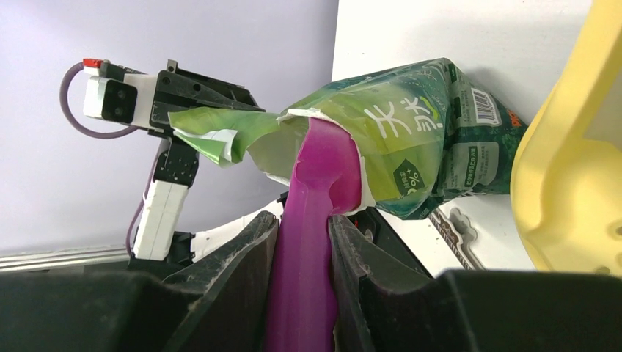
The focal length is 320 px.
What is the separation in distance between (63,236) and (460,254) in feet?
3.156

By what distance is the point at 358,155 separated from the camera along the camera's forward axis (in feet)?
0.597

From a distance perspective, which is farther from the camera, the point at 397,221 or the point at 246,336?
the point at 397,221

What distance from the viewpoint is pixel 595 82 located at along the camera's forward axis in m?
0.128

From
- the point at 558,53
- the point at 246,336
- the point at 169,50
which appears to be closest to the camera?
the point at 246,336

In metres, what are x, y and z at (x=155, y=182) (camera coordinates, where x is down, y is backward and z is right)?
(0.011, -0.467, -0.226)

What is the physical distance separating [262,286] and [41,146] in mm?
876

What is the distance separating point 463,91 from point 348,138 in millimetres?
170

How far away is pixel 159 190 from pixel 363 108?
0.374 meters

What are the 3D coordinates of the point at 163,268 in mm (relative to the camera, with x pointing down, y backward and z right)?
(167, -563, -260)

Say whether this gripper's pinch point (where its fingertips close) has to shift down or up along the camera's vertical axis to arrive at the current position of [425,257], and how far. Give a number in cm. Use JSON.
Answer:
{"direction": "down", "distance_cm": 9.6}

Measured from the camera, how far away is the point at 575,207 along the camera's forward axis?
158 mm

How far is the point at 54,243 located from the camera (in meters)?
0.843

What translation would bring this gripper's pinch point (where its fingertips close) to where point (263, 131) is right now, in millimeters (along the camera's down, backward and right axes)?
(-49, -80, -30)

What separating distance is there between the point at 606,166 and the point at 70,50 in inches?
33.44

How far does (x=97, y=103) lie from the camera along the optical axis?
1.018 ft

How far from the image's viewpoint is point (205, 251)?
0.589m

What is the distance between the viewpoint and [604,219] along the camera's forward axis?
15.0 centimetres

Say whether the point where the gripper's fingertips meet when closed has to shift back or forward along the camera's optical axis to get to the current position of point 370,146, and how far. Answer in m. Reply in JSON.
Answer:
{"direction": "forward", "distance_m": 0.060}

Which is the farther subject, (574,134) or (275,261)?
(574,134)

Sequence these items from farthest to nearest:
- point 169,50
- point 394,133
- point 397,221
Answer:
point 169,50
point 397,221
point 394,133

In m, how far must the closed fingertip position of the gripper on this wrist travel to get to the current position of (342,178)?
0.027

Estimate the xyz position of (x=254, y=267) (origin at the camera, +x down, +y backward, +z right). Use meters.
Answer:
(0.024, -0.082, -0.014)

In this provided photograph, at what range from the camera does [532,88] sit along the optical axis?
271 mm

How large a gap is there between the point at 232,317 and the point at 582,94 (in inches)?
6.43

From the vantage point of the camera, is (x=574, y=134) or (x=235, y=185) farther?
(x=235, y=185)

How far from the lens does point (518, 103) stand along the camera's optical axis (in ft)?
0.933
